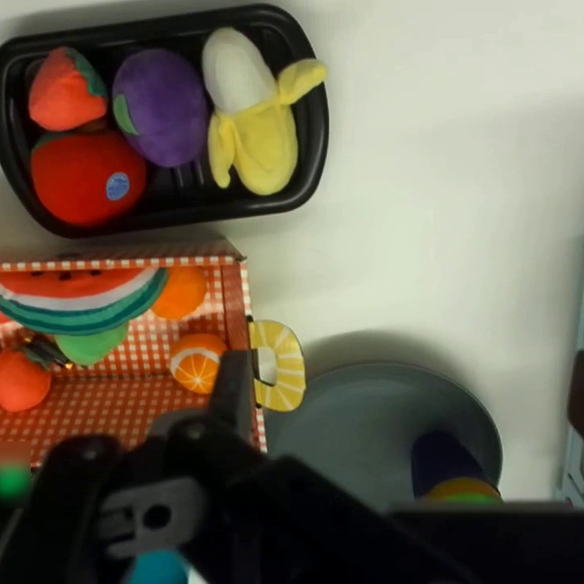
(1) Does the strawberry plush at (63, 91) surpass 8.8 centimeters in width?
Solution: no
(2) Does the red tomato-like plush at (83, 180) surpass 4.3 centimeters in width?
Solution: yes
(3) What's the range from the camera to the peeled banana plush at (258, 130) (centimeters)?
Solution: 42.5 centimeters
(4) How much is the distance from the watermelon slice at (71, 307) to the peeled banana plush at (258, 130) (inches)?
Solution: 7.5 inches
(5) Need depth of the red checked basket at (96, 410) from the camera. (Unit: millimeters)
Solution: 537 millimeters
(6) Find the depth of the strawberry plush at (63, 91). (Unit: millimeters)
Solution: 412 millimeters
